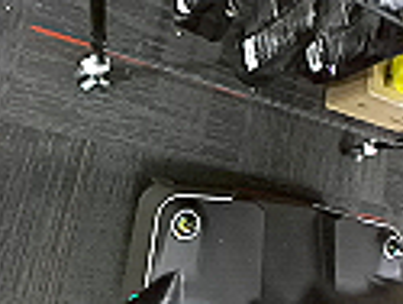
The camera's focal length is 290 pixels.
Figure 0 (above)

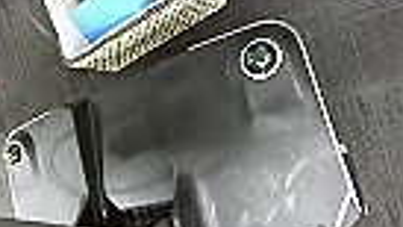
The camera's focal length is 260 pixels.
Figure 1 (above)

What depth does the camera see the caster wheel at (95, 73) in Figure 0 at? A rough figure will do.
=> approximately 71 centimeters
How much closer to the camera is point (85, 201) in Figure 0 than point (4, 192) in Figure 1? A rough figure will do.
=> 24 centimeters
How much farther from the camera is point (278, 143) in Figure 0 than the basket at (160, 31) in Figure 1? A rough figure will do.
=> 32 centimeters
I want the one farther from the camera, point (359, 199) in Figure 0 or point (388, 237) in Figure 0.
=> point (359, 199) in Figure 0
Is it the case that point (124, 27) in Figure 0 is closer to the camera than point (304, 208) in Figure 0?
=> no
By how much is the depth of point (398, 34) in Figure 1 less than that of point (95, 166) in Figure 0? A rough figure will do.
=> 20 centimeters
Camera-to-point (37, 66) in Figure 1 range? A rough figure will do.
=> approximately 85 centimeters
